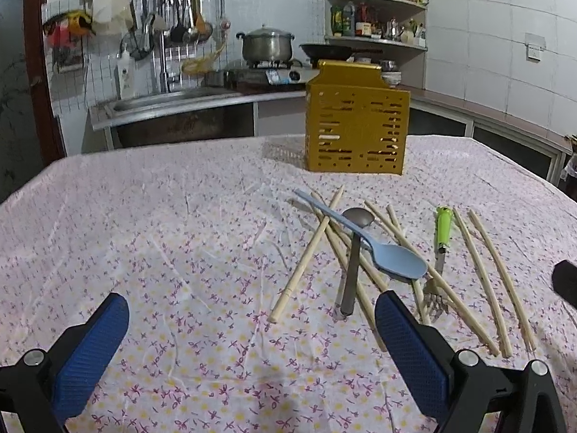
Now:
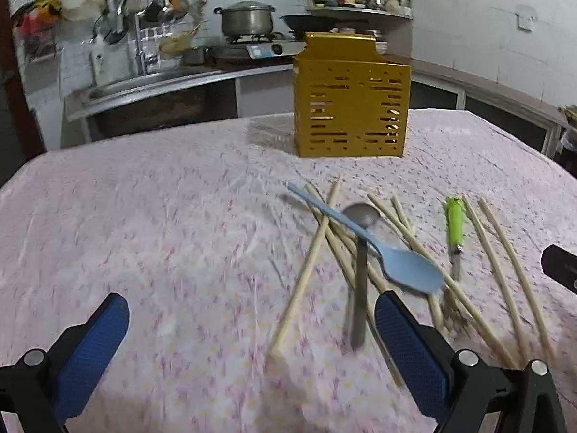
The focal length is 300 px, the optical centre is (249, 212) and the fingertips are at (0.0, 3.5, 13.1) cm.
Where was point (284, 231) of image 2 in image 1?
[290, 226]
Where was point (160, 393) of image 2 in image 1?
[174, 345]
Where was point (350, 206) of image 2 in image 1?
[349, 210]
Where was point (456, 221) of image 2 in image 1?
[444, 226]
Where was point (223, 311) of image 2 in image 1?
[233, 284]
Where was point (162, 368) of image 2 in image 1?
[177, 325]
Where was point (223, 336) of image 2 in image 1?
[232, 303]
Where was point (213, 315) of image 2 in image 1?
[225, 287]
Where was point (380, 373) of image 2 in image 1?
[367, 339]
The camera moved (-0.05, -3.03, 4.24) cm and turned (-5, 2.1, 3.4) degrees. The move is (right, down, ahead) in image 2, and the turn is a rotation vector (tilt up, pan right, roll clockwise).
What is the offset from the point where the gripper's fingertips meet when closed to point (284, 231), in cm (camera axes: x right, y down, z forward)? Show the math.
Match in image 1: (290, 226)
Lens distortion: small
Corrected for the turn = (290, 226) rotated by (5, -2.1, -3.4) degrees = (279, 198)
Shift in y = 198 - 231 = -33 px
Pixels from centre = 198 - 212 = -14 px
Depth = (focal length * move down - pixels from centre * move ahead) / shift = (300 * (-3.03) - (-14) * 4.24) / (-33) = (-909 - (-59.36)) / (-33) = -849.64 / (-33) = 25.7 cm
Right of the camera = (x - centre x) * depth / focal length = (284 - 249) * 25.7 / 300 = 3.0 cm
Down from the camera = (y - centre y) * depth / focal length = (231 - 212) * 25.7 / 300 = 1.6 cm
From the fingertips = (right, down, depth) - fingertips = (3.0, 1.6, 25.7) - (0.0, 3.5, 13.1) = (3.0, -1.9, 12.6) cm
Is that point where the fingertips would close? no
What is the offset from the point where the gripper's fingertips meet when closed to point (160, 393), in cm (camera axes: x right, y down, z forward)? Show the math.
Match in image 1: (174, 345)
Lens distortion: too large to triangulate
Depth by eye: about 14.6 cm
Right of the camera: about -5.2 cm
Down from the camera: about 10.6 cm
From the fingertips = (right, down, depth) - fingertips = (-5.2, 10.6, 14.6) - (0.0, 3.5, 13.1) = (-5.2, 7.1, 1.5) cm
Is that point where the fingertips would close? no
